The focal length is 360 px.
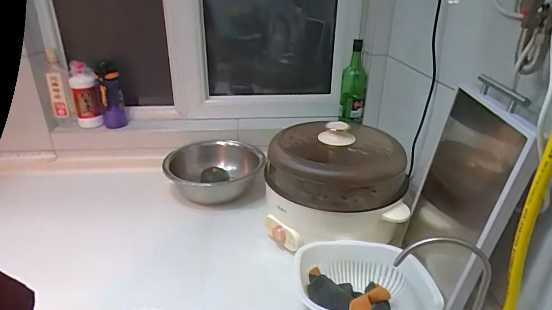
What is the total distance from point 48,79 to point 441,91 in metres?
1.090

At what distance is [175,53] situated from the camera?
1.135 meters

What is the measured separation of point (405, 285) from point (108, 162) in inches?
38.17

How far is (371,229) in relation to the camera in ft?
2.604

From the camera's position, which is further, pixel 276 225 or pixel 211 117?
pixel 211 117

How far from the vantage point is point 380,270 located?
2.593ft

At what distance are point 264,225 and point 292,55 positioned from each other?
3.157 ft

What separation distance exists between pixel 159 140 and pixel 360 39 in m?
0.713

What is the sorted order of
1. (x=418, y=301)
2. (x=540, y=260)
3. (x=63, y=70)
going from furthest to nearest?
(x=63, y=70) → (x=418, y=301) → (x=540, y=260)

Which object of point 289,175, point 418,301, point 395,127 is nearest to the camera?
point 418,301

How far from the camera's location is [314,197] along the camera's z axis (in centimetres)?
80.6

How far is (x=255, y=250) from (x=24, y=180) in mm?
808

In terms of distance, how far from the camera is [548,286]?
1.670 ft

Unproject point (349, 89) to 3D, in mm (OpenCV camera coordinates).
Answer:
(240, -213, 1182)

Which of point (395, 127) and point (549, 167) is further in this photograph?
point (395, 127)

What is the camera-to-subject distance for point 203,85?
1217mm

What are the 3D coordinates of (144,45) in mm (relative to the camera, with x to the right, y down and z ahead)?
(-411, -341, 1133)

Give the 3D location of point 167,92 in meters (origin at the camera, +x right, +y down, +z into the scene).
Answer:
(-0.355, -0.205, 1.183)

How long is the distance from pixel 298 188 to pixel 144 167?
24.38 inches

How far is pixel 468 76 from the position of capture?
83.7 centimetres

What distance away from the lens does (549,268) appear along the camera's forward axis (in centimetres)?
50.3

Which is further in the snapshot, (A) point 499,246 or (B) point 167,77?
(B) point 167,77

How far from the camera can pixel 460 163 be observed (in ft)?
2.734
